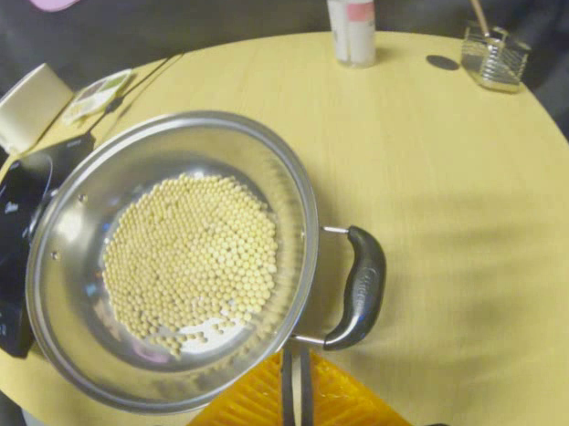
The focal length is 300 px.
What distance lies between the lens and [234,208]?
10.82 inches

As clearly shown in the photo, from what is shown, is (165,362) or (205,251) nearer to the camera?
(165,362)

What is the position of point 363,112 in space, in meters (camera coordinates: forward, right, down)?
(0.323, 0.093, -0.137)

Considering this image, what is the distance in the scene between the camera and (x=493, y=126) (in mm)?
281

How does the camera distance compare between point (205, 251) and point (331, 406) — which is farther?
point (205, 251)

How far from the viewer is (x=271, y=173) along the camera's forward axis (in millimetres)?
230

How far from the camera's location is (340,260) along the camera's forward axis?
0.23 m

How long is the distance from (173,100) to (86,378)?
0.44 meters

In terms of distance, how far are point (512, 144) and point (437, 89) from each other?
133 millimetres

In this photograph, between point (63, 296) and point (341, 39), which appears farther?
point (341, 39)

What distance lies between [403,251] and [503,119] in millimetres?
265

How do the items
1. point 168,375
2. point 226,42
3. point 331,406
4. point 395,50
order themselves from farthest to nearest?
point 226,42, point 395,50, point 168,375, point 331,406

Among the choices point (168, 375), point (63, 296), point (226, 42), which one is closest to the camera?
point (168, 375)

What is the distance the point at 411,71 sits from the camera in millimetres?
361

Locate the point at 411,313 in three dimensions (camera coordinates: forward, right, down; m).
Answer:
(0.197, 0.097, 0.086)

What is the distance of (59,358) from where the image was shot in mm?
160

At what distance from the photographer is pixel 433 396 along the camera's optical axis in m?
0.16

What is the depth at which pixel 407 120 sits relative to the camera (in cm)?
30.4

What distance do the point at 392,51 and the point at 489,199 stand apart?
0.34 metres

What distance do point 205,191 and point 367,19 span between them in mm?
331

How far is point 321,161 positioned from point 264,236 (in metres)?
0.11

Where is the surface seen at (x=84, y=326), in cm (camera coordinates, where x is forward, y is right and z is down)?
(21.1, -19.2, 11.6)

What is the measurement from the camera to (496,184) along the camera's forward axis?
0.24 meters
